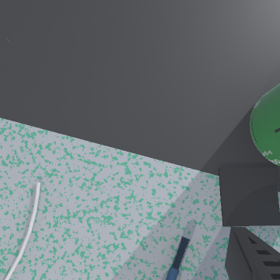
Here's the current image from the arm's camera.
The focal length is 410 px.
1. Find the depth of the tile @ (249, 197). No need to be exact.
355 millimeters
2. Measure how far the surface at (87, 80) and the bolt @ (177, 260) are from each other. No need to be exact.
171 millimeters
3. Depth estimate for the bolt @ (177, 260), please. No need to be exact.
330 millimeters
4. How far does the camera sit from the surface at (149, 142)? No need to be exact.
356 millimeters
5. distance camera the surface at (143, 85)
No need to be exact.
366 millimeters
